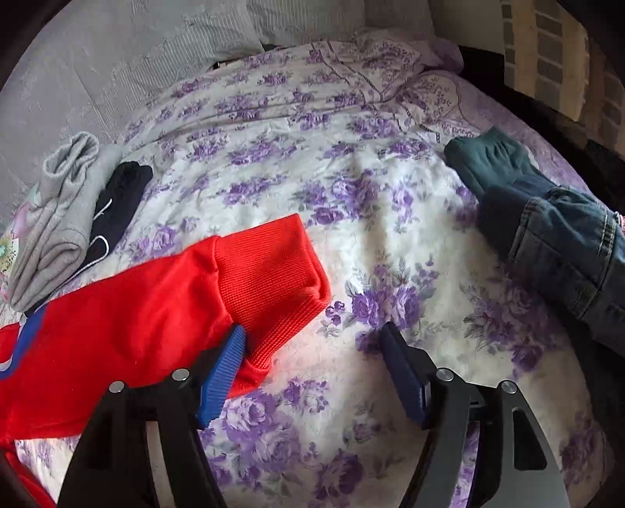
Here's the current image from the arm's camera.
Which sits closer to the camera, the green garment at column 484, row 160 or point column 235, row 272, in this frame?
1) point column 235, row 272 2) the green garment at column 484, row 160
1
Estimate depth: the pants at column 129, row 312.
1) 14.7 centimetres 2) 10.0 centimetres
2
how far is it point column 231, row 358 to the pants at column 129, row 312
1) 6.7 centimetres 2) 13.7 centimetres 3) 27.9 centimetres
1
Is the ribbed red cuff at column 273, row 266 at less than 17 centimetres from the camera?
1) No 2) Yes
2
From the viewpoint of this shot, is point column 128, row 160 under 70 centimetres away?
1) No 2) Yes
2
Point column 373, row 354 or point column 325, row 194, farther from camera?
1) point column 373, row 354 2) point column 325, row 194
2
